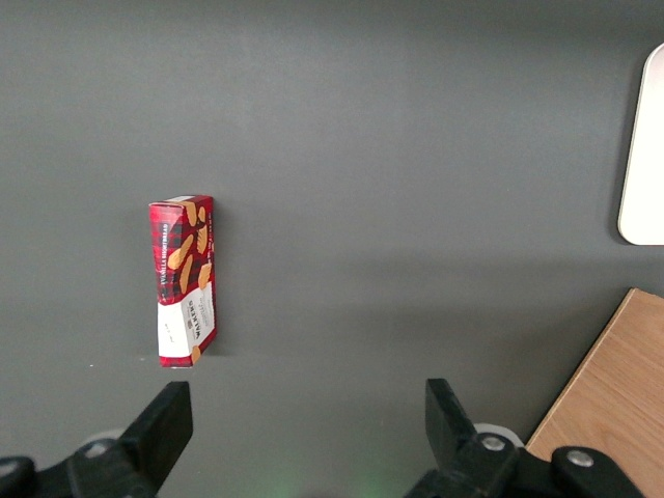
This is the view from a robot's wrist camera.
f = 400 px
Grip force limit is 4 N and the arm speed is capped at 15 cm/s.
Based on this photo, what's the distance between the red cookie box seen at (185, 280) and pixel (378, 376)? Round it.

roughly 31 cm

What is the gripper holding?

nothing

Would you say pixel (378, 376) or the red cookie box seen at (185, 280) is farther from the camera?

pixel (378, 376)

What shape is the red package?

rectangular box

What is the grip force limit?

4 N

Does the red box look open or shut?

shut

